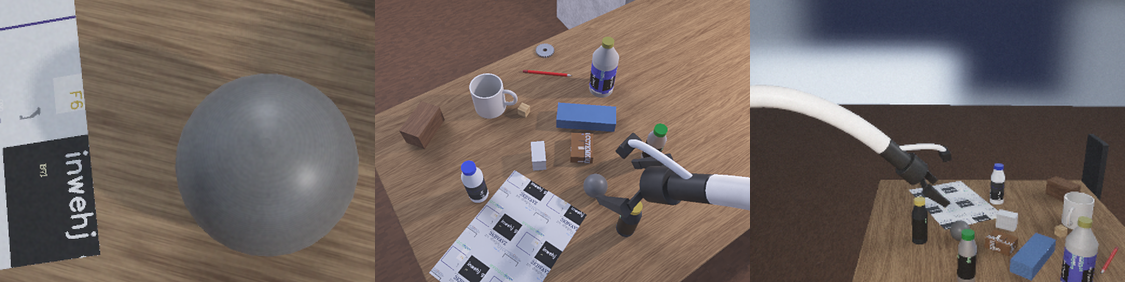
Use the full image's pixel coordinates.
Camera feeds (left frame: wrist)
Question: Straight-line distance, the ball seen at (x=267, y=165) to the spot at pixel (x=126, y=149)? Report lengths in centimetres. Tell me briefly.
Answer: Estimated: 7.8 centimetres.

Question: Please identify which of the spot at pixel (x=123, y=178) and the spot at pixel (x=304, y=230) is nearest the camera. Answer in a sentence.
Answer: The spot at pixel (x=304, y=230) is closer.

Question: So how far away from us is the ball seen at (x=267, y=165) in this picture? Report lengths in centimetres. Answer in a sentence.
Answer: I'd estimate 19.2 centimetres.

Question: the depth at the spot at pixel (x=126, y=149)? Report lengths in centimetres. Tell me briefly.
Answer: Around 25.6 centimetres.

Question: Compute the depth of the spot at pixel (x=218, y=216) in camera coordinates. Report lengths in centimetres. Tell me briefly.
Answer: About 20.2 centimetres.

Question: What distance is there between the spot at pixel (x=304, y=230) and the spot at pixel (x=123, y=178)? Report lengths in centimetres. Tell me briefly.
Answer: About 7.9 centimetres.

